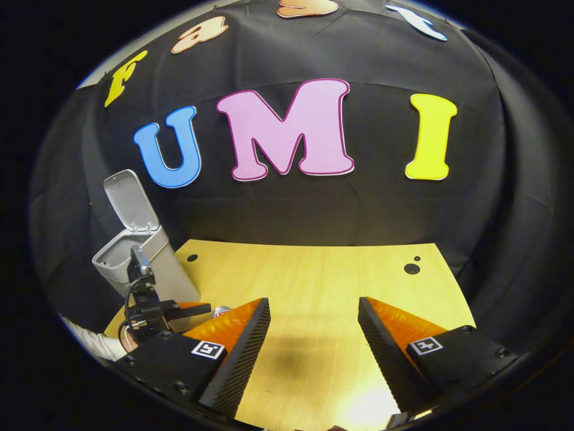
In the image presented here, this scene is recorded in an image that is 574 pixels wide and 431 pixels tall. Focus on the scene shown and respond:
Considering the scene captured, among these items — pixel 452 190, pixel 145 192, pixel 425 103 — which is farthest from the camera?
pixel 145 192

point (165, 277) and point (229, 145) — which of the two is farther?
point (229, 145)

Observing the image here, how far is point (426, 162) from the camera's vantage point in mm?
417

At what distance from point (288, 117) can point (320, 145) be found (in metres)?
0.120

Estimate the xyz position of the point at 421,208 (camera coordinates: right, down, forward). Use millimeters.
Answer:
(427, -28, 503)

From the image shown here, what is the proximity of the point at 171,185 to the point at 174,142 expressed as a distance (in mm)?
192

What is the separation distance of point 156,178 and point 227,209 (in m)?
0.346

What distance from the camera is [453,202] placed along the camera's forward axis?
1.491 ft

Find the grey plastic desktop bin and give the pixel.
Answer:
(173, 278)

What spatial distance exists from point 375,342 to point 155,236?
1.581ft

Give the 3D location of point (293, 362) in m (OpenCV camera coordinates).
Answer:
(0.005, 0.370, 0.306)

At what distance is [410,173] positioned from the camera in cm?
45.0

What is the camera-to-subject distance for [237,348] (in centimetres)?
7.4

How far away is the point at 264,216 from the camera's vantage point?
0.652m

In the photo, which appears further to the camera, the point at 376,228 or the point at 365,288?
the point at 376,228

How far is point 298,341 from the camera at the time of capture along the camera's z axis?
0.360 meters

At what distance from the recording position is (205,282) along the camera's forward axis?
1.925 ft

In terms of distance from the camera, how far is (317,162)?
1.638 ft
